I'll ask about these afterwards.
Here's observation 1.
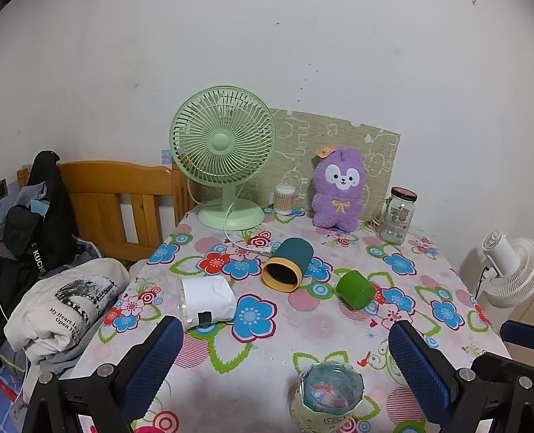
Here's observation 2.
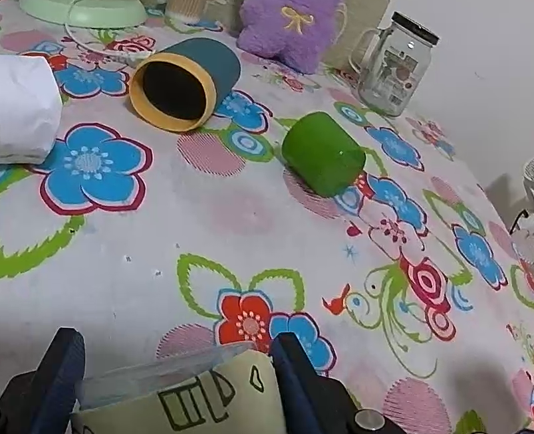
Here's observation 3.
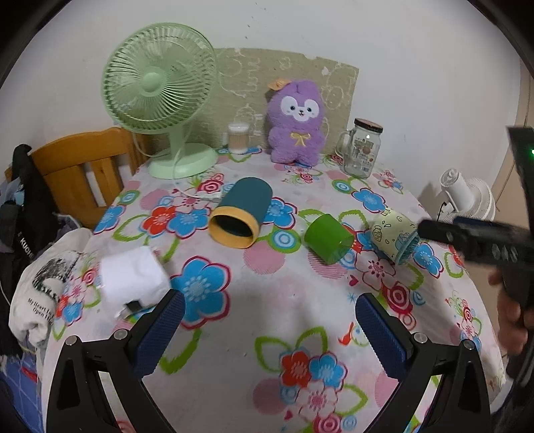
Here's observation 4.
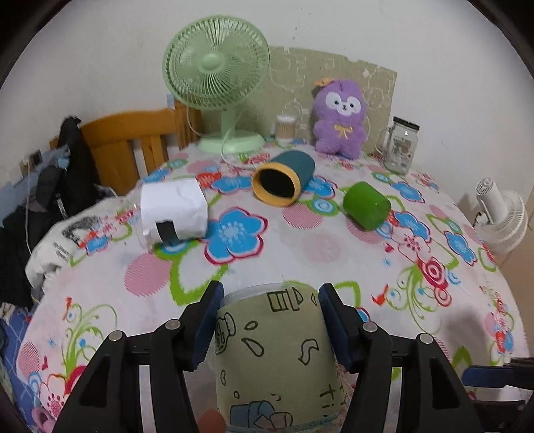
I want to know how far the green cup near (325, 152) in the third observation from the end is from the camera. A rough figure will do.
296 mm
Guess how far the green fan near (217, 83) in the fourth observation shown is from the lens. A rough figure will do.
308 mm
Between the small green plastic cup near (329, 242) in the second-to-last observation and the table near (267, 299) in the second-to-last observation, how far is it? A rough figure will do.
99 mm
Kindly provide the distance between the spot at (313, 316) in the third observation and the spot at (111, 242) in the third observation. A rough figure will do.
313 mm
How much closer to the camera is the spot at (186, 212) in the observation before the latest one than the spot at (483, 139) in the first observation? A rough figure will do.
247 mm
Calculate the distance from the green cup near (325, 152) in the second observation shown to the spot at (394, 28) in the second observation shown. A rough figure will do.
332 mm
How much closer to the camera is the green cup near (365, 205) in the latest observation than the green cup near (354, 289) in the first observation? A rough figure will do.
128 mm
